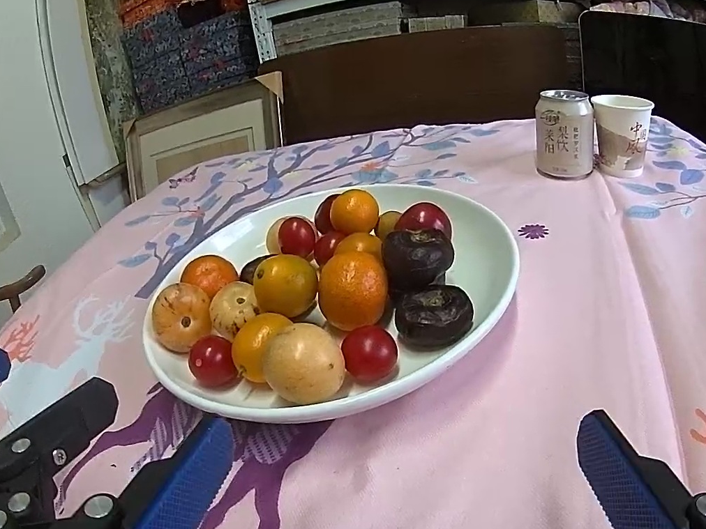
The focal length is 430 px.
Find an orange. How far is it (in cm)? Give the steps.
Pixel: (351, 280)
Endpoints: (319, 290), (386, 290)
Size in pixels = 386 - 319 = 67 px
Physical size: about 3.8 cm
Distance from the camera = focal length * physical size / size in pixels = 430 * 3.8 / 67 = 24.4 cm
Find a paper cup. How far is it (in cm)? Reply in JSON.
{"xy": [622, 120], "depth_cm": 38.3}
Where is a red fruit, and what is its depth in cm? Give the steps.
Pixel: (421, 214)
Endpoints: (401, 214), (449, 221)
Size in pixels = sqrt((449 - 401)^2 + (221 - 214)^2) = 49 px
Physical size: about 3.4 cm
Distance from the camera = focal length * physical size / size in pixels = 430 * 3.4 / 49 = 29.8 cm
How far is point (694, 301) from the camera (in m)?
0.24
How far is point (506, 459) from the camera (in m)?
0.18
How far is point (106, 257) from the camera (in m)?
0.42
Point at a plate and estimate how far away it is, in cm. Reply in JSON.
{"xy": [487, 258], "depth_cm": 28.4}
